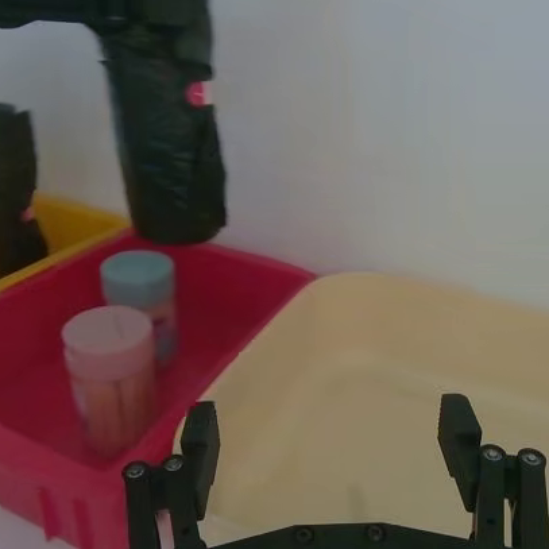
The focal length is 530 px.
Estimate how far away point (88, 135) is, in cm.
45.2
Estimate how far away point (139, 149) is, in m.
0.231
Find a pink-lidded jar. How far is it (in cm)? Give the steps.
Position in the image: (107, 339)
Edge pixels: (72, 385), (154, 375)
Span in pixels = √((154 − 72)² + (385 − 375)²) = 83 px
Real span ≈ 4.6 cm
Distance from the camera = focal length × real span ÷ span in pixels = 530 × 4.6 ÷ 83 = 29.4 cm
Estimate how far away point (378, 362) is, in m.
0.425
